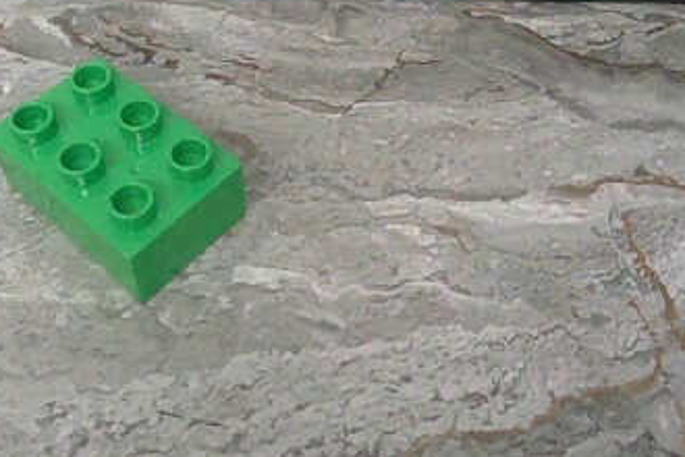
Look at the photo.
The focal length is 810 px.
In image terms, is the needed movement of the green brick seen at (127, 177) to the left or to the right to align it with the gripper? Right.
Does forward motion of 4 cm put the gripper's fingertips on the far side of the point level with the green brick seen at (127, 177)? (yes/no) No.
